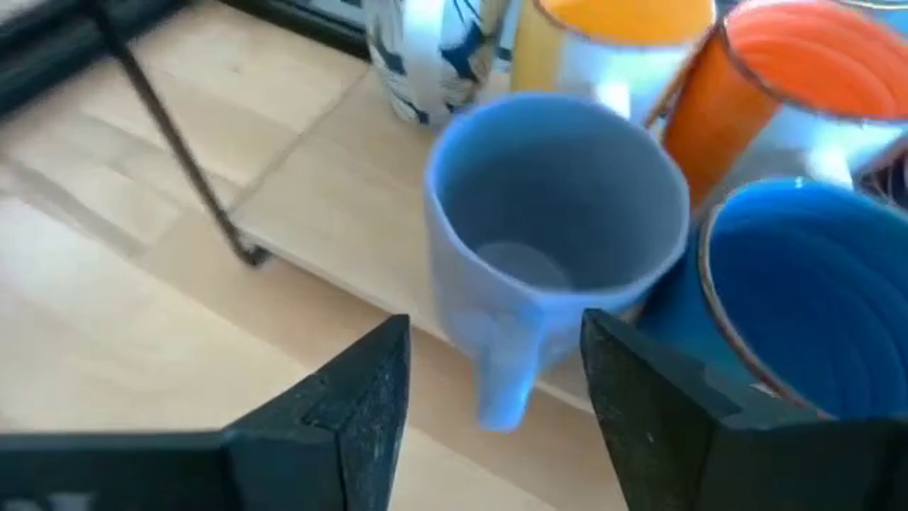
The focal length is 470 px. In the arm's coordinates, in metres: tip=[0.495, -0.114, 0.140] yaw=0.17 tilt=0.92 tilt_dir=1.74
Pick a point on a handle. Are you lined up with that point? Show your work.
Handle: pixel (505, 376)
Where the gripper would land if lowered straight down: (486, 383)
Error right in the picture ≈ 0.005 m
Error up in the picture ≈ 0.002 m
Picture right, in the arm's axes = (cos(yaw), sin(yaw)) = (cos(0.17), sin(0.17)) = (0.986, 0.169)
Picture up, in the arm's axes = (-sin(yaw), cos(yaw)) = (-0.169, 0.986)
Move = error right · picture right + error up · picture up = 0.005 · (0.986, 0.169) + 0.002 · (-0.169, 0.986) = (0.005, 0.003) m
Target = tip + move = (0.495, -0.114) + (0.005, 0.003) = (0.500, -0.111) m
Length of the move = √(0.005² + 0.003²) = 0.006 m
Lined up (within 0.02 m)? 0.006 < 0.02, so yes
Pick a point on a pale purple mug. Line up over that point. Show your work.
Pale purple mug: pixel (559, 213)
Where the gripper would land if lowered straight down: (486, 383)
Error right in the picture ≈ 0.035 m
Error up in the picture ≈ 0.079 m
Picture right, in the arm's axes = (cos(yaw), sin(yaw)) = (cos(0.17), sin(0.17)) = (0.986, 0.169)
Picture up, in the arm's axes = (-sin(yaw), cos(yaw)) = (-0.169, 0.986)
Move = error right · picture right + error up · picture up = 0.035 · (0.986, 0.169) + 0.079 · (-0.169, 0.986) = (0.021, 0.084) m
Target = tip + move = (0.495, -0.114) + (0.021, 0.084) = (0.516, -0.030) m
Length of the move = √(0.021² + 0.084²) = 0.087 m
Lined up before moving (within 0.02 m)? 0.087 ≥ 0.02, so no
